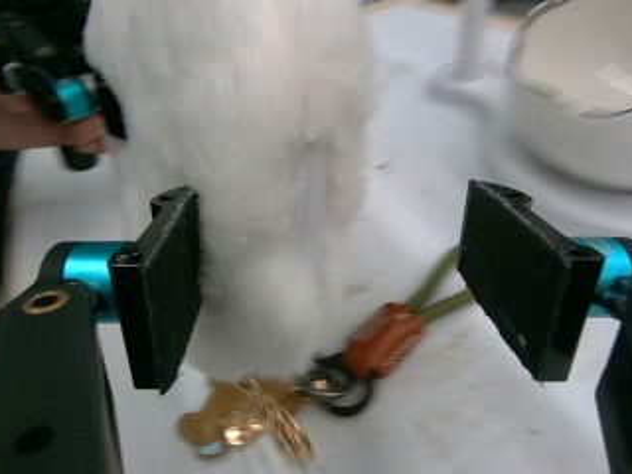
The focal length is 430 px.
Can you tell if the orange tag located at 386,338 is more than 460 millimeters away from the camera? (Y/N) N
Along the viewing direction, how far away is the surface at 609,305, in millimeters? 84 millimeters, roughly.
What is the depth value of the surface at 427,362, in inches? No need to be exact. 8 inches.
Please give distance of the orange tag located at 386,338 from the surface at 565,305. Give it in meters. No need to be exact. Somewhere around 0.11 meters.
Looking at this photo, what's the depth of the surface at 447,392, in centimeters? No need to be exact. Estimated at 18 centimeters.
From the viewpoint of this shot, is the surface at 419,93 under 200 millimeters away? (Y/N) N
